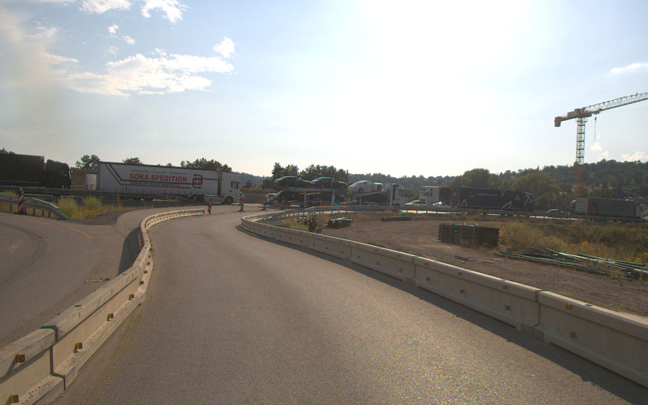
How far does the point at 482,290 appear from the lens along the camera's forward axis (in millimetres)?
7826

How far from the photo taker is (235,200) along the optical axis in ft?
230

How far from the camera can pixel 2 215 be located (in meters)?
32.8

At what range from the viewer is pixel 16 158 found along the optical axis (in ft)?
192

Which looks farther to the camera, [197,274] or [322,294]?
[197,274]

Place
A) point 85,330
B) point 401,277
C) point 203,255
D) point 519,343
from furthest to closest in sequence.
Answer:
point 203,255 > point 401,277 > point 519,343 > point 85,330

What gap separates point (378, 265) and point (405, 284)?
196 cm

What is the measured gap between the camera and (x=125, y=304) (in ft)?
24.2

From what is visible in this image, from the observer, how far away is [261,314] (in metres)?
7.49

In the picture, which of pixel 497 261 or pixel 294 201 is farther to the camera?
pixel 294 201

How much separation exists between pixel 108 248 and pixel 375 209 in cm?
5506

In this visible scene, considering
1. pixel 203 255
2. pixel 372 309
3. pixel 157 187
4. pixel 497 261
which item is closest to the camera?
pixel 372 309

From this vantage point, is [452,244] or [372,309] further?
[452,244]

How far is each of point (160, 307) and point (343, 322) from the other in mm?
2719

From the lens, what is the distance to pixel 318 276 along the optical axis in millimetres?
10983

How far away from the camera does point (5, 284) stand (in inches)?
394

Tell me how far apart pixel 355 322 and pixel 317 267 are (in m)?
5.59

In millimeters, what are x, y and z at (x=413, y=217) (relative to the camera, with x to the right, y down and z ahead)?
(11525, 1792, 71901)

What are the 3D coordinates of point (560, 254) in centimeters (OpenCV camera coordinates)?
(979, 204, 2296)

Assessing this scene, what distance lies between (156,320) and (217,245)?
37.6 feet

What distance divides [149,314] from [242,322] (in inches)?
56.2

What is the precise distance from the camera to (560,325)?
19.8 feet

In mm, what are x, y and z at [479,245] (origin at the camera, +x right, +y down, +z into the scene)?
(7587, 2003, 27053)
